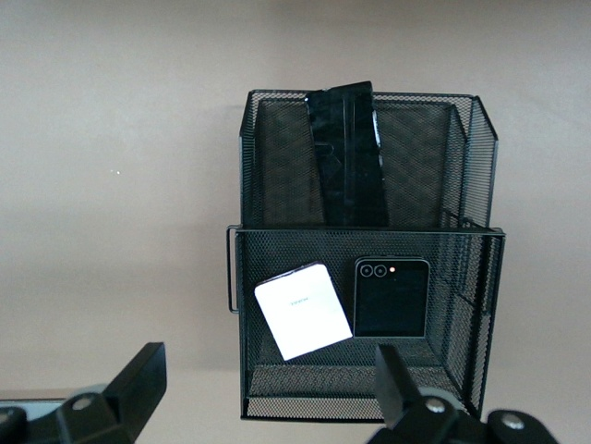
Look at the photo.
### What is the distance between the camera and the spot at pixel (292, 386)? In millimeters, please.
around 398mm

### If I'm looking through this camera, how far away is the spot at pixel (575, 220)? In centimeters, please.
around 46.9cm

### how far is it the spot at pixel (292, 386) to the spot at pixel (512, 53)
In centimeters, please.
around 47.4cm

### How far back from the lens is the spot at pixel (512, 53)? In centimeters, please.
around 43.2cm

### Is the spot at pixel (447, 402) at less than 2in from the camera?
no

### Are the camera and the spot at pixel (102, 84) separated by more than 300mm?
yes

